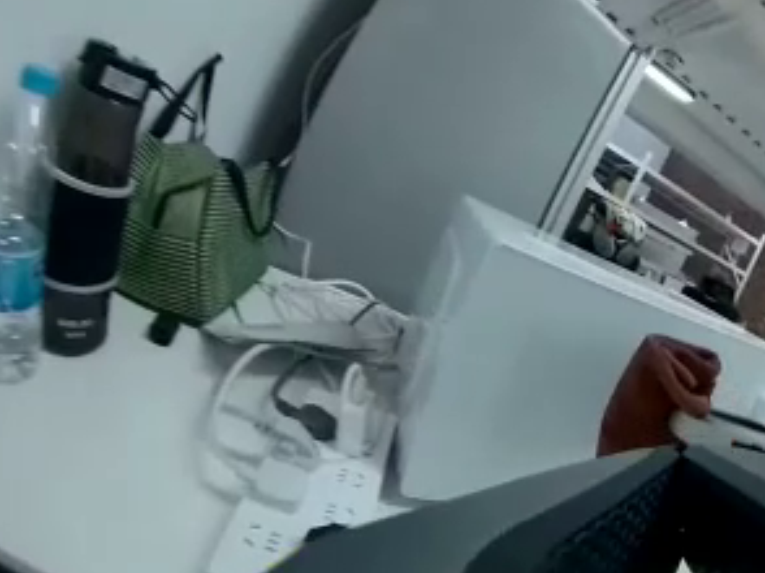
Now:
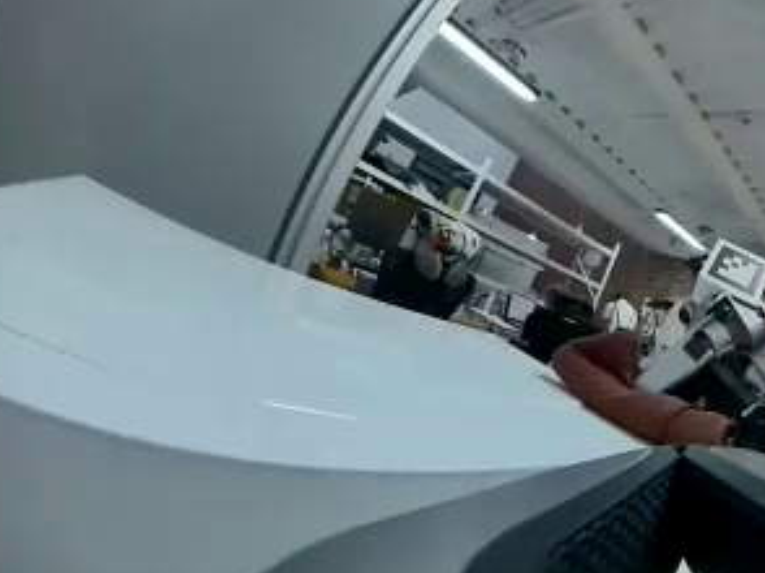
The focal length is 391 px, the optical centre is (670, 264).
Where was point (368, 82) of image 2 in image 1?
[593, 126]
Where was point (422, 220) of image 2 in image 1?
[599, 208]
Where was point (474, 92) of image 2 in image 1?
[634, 93]
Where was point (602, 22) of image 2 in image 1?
[750, 29]
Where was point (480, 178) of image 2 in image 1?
[641, 170]
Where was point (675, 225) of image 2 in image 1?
out of view
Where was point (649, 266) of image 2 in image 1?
out of view
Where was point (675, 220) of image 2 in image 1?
out of view
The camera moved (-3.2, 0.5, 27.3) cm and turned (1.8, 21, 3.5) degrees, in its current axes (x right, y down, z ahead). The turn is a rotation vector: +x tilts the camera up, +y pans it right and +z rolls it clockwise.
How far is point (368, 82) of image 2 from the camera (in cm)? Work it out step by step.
Match in image 1: (593, 126)
Lens distortion: too large to triangulate
Depth ≈ 48.7 cm
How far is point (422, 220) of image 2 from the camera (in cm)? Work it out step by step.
Match in image 1: (599, 208)
Lens distortion: too large to triangulate
Depth ≈ 178.0 cm
